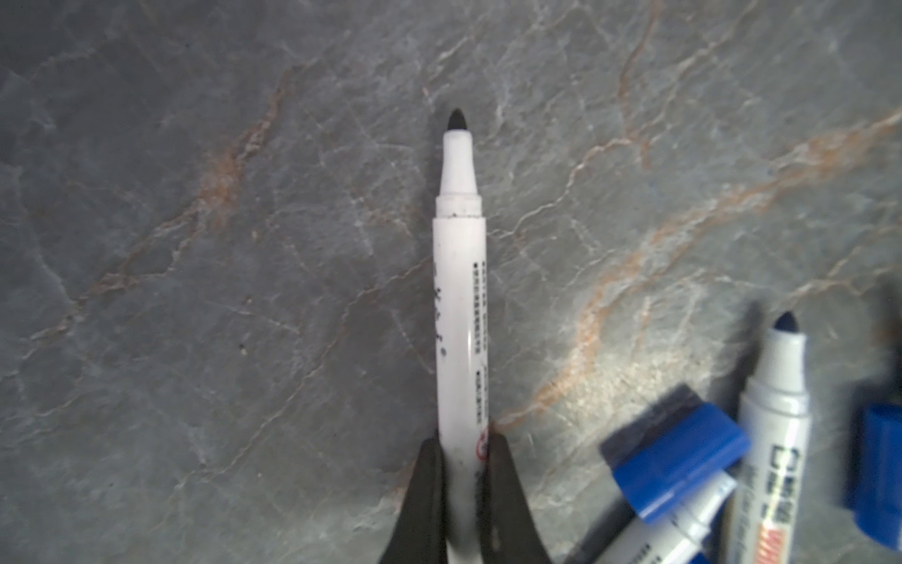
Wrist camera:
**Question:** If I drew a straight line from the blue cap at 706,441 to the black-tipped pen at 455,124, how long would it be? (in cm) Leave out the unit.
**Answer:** 10.2

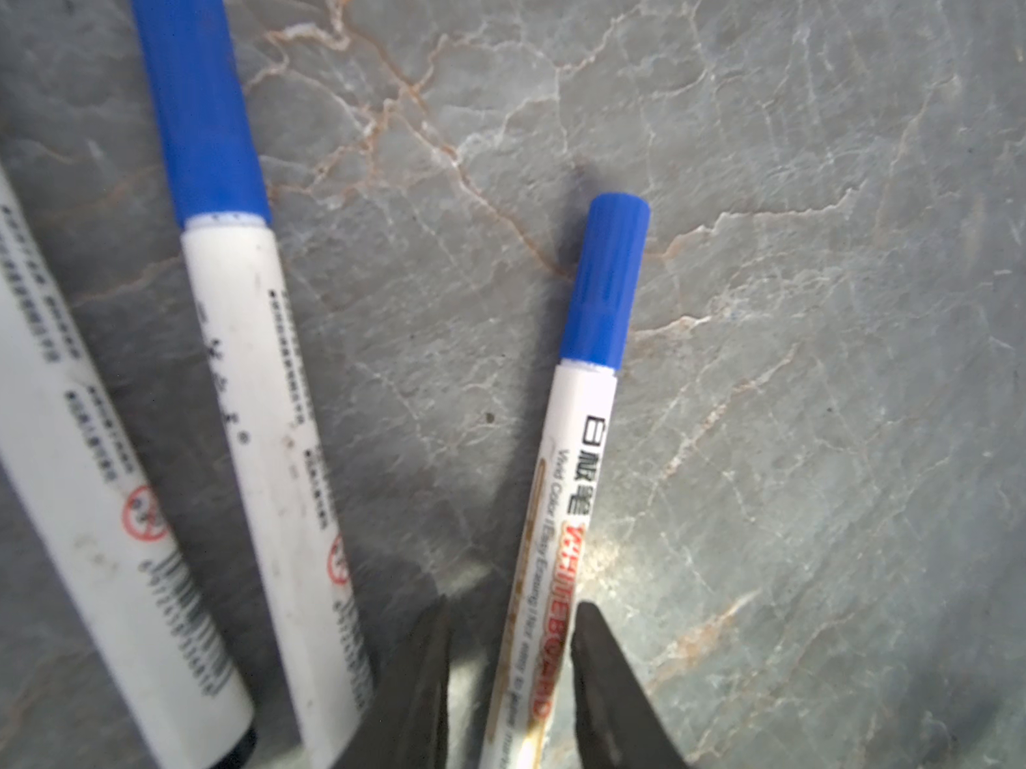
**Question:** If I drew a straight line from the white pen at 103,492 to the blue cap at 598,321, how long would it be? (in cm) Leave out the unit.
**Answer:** 9.0

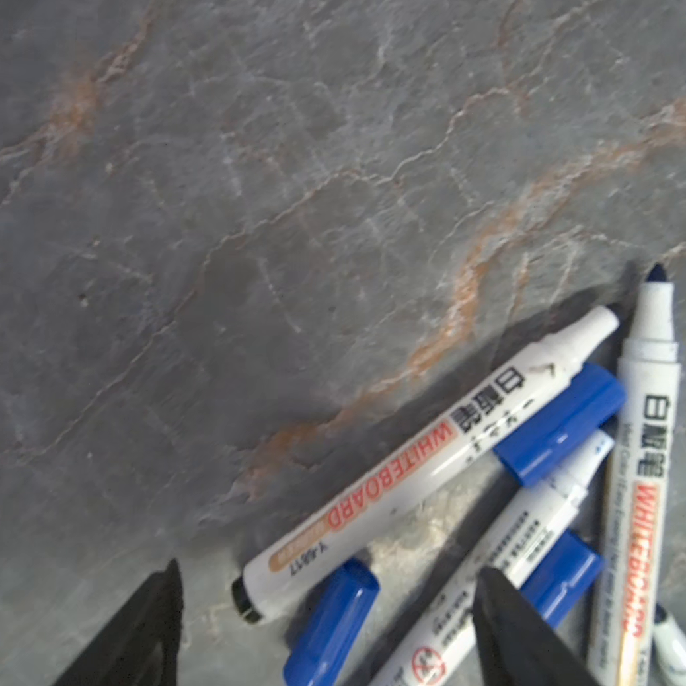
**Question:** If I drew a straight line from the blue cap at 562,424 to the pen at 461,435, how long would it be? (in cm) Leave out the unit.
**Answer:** 2.7

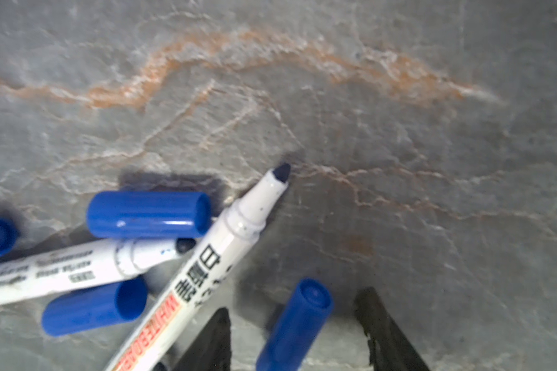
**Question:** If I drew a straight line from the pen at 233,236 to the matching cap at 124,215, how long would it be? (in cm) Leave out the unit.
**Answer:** 3.4

